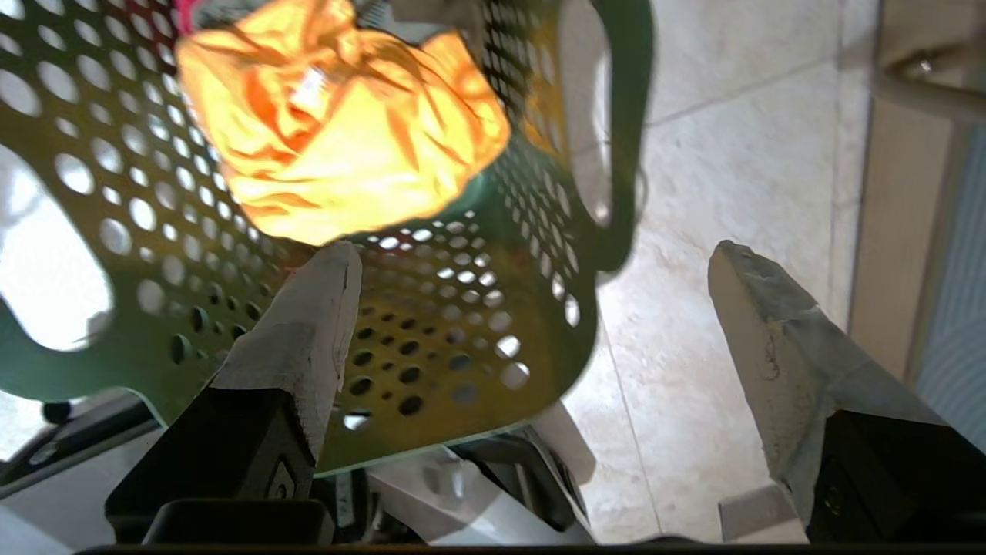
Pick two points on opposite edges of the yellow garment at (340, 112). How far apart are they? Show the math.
Real span ≈ 19.0 cm
Edge pixels: (223, 160), (471, 61)
Apparent span = √((471 - 223)² + (160 - 61)²) = 267 px
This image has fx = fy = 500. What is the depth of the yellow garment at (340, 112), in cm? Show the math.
Depth = focal length · real span / apparent span = 500 · 19.0 / 267 = 35.6 cm
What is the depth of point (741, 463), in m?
0.953
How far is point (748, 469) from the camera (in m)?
0.965
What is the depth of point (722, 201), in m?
0.649
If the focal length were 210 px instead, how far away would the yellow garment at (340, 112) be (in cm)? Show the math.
Depth = focal length · real span / apparent span = 210 · 19.0 / 267 = 14.9 cm
